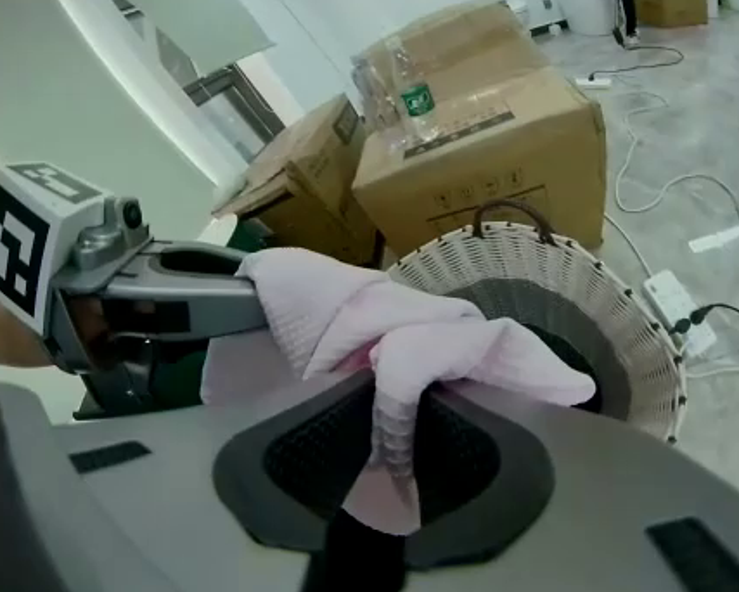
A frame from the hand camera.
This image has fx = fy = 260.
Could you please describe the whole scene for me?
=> A gripper is holding a pale pink cloth near a round woven basket with a dark handle. Behind it are large cardboard boxes with clear plastic bottles on top. Power strips and white cables lie on the grey floor to the right.
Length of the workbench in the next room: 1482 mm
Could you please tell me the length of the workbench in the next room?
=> The workbench in the next room is 1482 mm long.
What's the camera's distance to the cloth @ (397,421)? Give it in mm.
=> 90
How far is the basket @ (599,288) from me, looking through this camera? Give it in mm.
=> 251
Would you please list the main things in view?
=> Cloth, basket, cardboard boxes, plastic bottles, power strip, cables, gripper
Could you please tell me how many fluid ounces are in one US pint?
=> 16 US fluid ounces
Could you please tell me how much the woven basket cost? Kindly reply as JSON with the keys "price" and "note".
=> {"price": null, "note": "The price of the basket can't be determined from the photo."}
